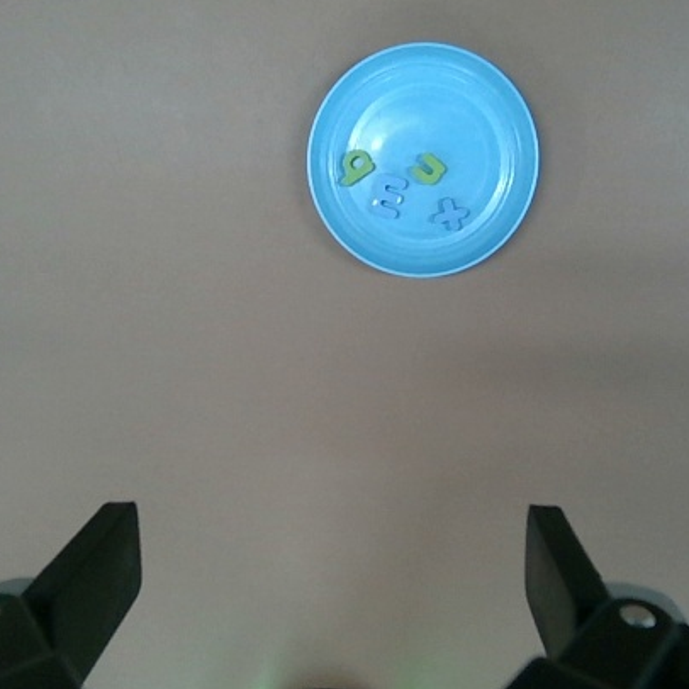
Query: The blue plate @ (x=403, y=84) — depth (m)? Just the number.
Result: 0.571
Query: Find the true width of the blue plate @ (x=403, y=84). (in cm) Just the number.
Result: 20.1
